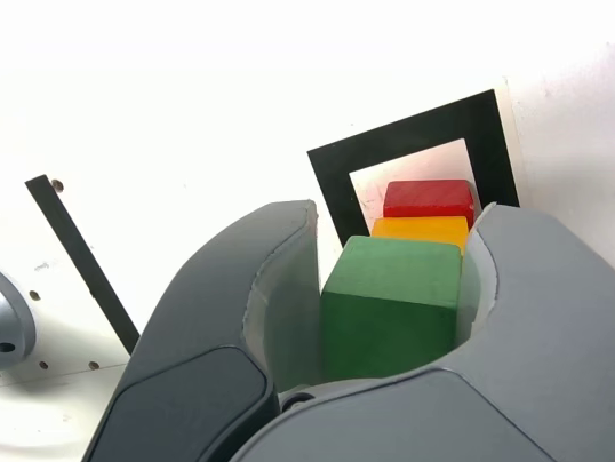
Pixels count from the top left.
which is deeper the surface at 7,156 or the surface at 176,62
Reply in plain English.
Between the surface at 7,156 and the surface at 176,62, the one lying at greater depth is the surface at 7,156.
which is deeper the surface at 476,366 or the surface at 304,116
Reply in plain English.
Between the surface at 476,366 and the surface at 304,116, the one lying at greater depth is the surface at 304,116.
which is deeper the surface at 215,359 or the surface at 364,232
Reply in plain English.
Between the surface at 215,359 and the surface at 364,232, the one lying at greater depth is the surface at 364,232.
How much is the distance from the surface at 304,116 to the surface at 215,359 (centimetres)? Reply in plain English.
In the real scene, the surface at 304,116 and the surface at 215,359 are separated by 18.4 centimetres, point to point.
So how far away from us is the surface at 540,453 in this picture (centimetres)? Reply in plain English.
The estimated depth of the surface at 540,453 from the camera is 5.1 centimetres.
Estimate the real-world distance between the surface at 176,62 and the surface at 540,453. (Unit: centimetres) Reply in plain English.
Taking depth into account, the surface at 176,62 and the surface at 540,453 are 24.5 centimetres apart.
What's the spatial distance between the surface at 7,156 and the surface at 476,366 (centimetres)? Reply in plain English.
Measured point to point, the surface at 7,156 and the surface at 476,366 are 32.6 centimetres apart.
